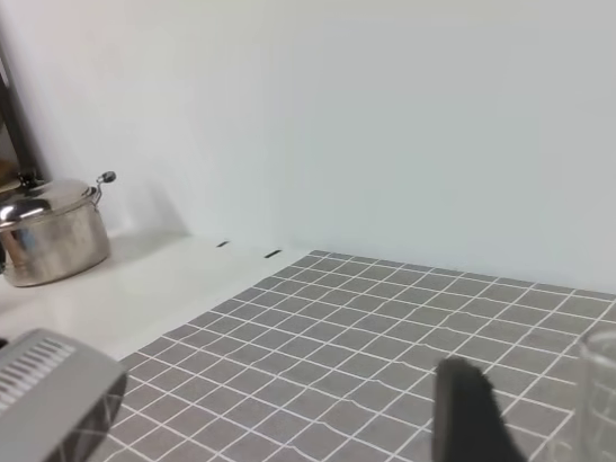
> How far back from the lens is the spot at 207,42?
Its depth is about 105.3 centimetres.
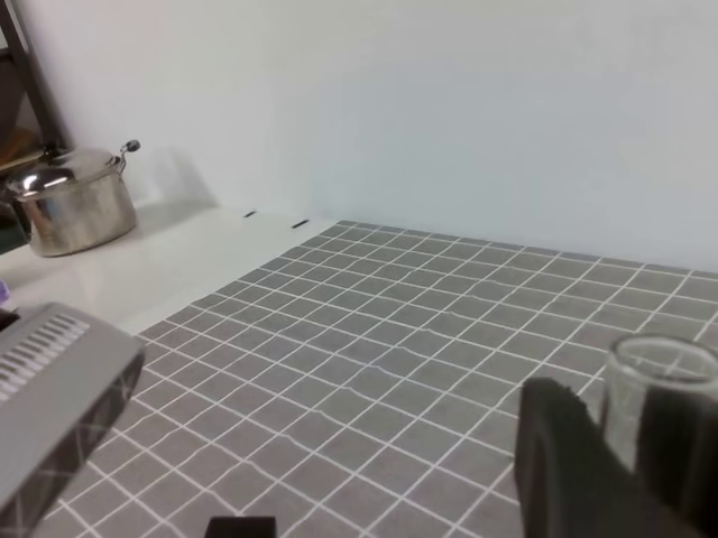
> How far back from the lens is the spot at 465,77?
Its depth is about 78.6 centimetres.
